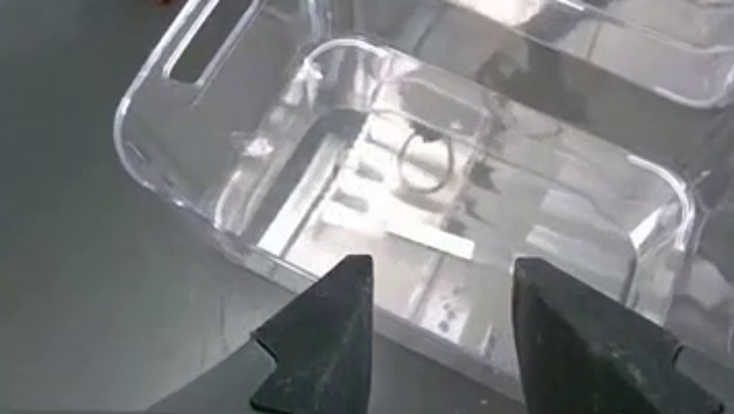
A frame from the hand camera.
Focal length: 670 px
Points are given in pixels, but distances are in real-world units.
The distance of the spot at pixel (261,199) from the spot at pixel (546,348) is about 273 millimeters.
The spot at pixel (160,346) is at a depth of 323 millimeters.
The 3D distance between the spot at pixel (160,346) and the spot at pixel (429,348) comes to 128 millimeters.
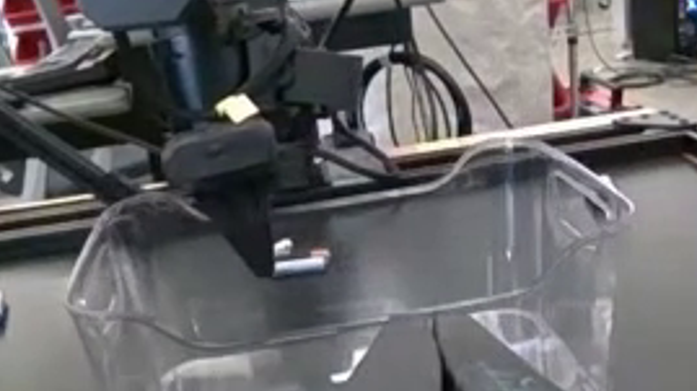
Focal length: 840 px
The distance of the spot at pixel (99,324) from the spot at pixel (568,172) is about 237 millimeters.
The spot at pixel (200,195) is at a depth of 431 millimeters.
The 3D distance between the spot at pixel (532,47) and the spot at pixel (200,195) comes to 1543 millimeters.
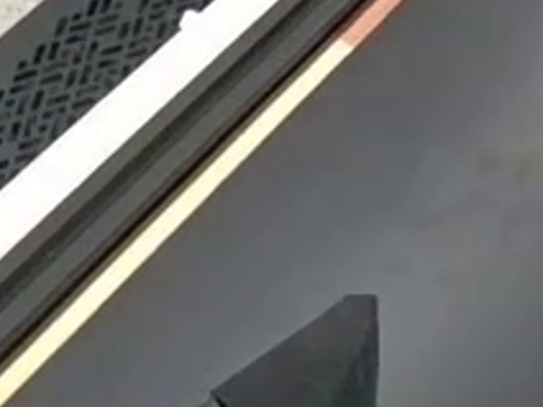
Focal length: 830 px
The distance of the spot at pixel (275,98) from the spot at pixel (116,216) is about 72 millimeters.
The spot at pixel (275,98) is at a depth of 313 millimeters.
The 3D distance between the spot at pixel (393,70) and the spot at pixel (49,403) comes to 167 millimeters.
